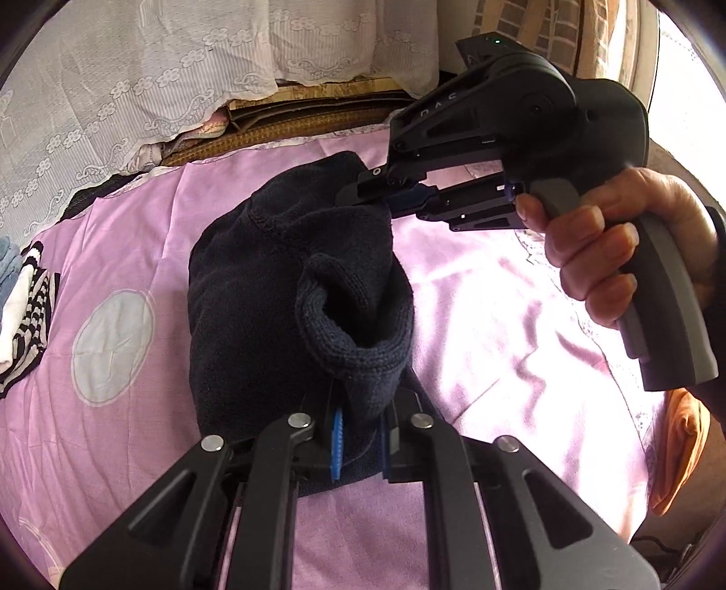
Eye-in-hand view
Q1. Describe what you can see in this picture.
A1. A hand holds a black and grey gripper device that is grasping a dark knitted item on a pink-purple sheet, with black jaws at the bottom also holding it and other fabrics around the edges.

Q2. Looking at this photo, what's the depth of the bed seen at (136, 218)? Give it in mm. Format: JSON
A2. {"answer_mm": 345}

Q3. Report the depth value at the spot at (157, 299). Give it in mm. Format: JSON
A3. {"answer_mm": 267}

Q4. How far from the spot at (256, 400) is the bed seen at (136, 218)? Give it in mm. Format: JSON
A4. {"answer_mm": 436}

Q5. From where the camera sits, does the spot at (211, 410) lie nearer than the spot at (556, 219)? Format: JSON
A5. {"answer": false}

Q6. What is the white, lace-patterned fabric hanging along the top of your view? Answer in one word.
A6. Curtain

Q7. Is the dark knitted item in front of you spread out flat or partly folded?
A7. Partly folded

